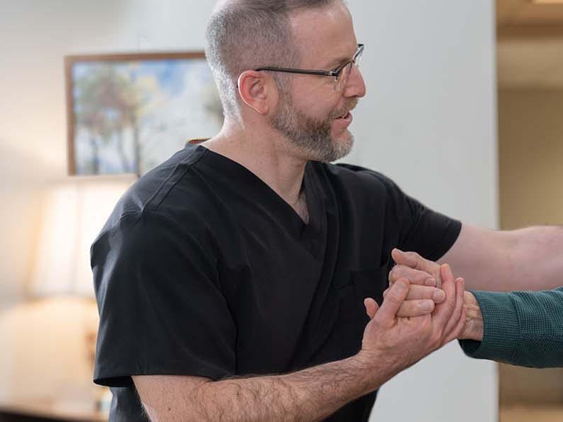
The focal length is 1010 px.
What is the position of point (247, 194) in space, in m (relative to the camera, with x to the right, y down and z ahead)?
(-0.06, -0.03, 1.76)

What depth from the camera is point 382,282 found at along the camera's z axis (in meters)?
1.93

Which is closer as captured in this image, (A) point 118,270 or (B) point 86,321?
(A) point 118,270

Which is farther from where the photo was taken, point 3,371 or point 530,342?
point 3,371

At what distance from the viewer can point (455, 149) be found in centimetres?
294

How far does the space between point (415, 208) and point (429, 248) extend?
9 centimetres

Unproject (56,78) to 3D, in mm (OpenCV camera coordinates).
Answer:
(-793, -467, 3560)

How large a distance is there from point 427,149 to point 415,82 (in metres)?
0.20

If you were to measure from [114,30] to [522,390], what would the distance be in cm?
483

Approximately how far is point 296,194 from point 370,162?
3.73 ft

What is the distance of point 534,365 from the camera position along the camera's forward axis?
1.83 m

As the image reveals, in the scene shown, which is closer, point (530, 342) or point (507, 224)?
point (530, 342)

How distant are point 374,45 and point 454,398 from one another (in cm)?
106

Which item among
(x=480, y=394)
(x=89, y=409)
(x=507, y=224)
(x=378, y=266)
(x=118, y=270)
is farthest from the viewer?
(x=507, y=224)

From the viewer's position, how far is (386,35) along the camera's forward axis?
9.69 feet

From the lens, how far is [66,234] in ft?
11.4

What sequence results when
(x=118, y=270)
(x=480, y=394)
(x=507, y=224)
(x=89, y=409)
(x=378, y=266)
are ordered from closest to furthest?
(x=118, y=270), (x=378, y=266), (x=480, y=394), (x=89, y=409), (x=507, y=224)

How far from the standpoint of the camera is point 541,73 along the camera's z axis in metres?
6.09

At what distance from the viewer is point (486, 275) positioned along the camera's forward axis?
216 centimetres

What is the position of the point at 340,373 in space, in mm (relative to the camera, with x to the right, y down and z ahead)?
(97, 265, 1642)

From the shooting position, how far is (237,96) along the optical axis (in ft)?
5.99

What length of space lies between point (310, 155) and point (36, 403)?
2.19 metres

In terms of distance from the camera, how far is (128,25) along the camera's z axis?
3.36 meters
